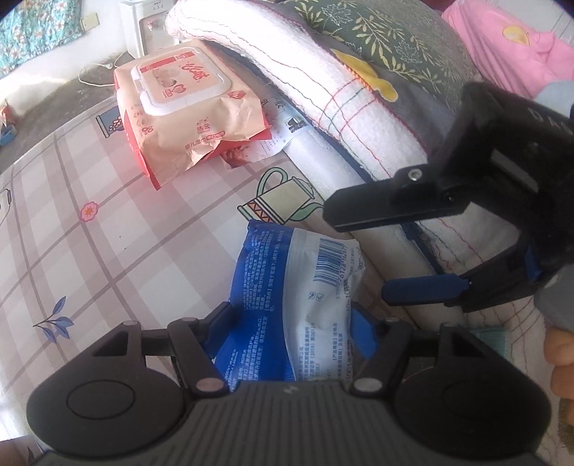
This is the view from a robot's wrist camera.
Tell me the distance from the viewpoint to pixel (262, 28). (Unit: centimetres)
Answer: 18.6 cm
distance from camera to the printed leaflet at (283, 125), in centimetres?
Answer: 22.8 cm
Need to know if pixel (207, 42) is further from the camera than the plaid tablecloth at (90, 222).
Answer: yes
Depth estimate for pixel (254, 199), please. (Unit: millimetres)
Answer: 220 mm
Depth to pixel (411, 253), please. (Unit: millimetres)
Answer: 202 mm
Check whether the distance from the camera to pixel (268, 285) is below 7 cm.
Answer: no
